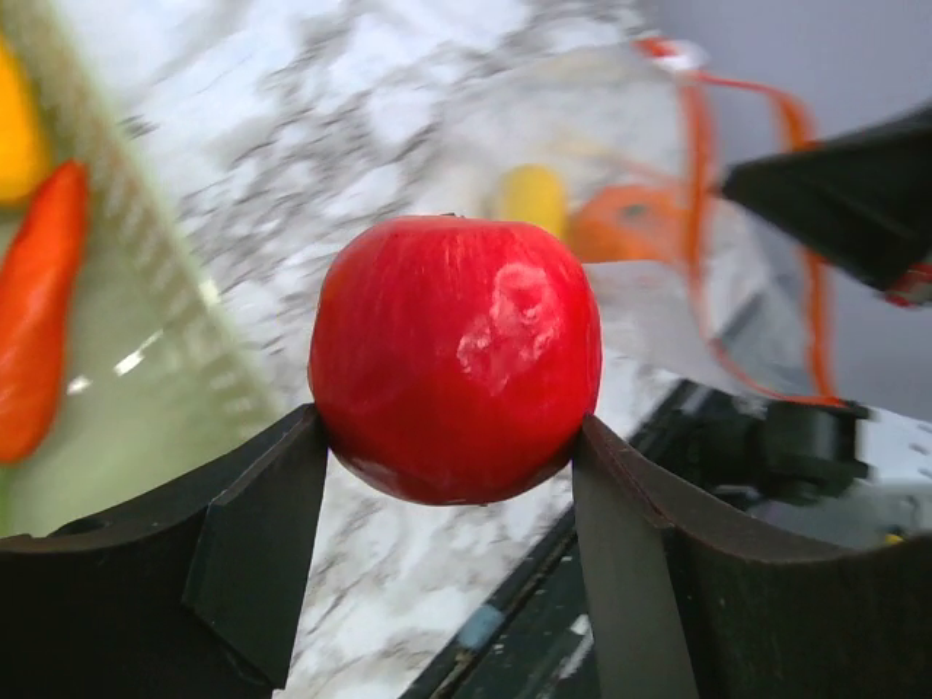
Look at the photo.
<question>With the gripper opened to 100 mm, will the glossy red tomato fit between the fingers? True or false?</question>
<answer>True</answer>
<question>I want to know how far the glossy red tomato located at (x=455, y=370) is from the orange carrot located at (x=40, y=268). Give it in mm.</question>
<answer>241 mm</answer>
